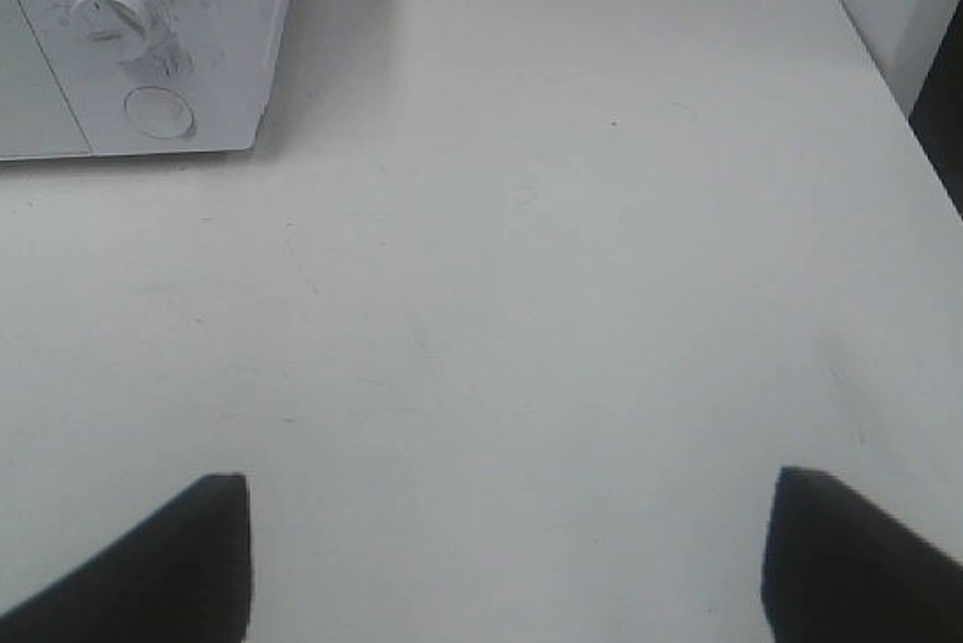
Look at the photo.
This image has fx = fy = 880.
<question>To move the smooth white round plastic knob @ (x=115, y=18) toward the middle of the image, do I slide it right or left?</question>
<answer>right</answer>
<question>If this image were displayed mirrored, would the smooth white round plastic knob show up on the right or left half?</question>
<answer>right</answer>
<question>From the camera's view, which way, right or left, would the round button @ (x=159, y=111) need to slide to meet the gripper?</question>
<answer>right</answer>
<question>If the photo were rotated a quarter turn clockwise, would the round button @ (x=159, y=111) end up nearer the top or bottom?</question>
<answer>top</answer>
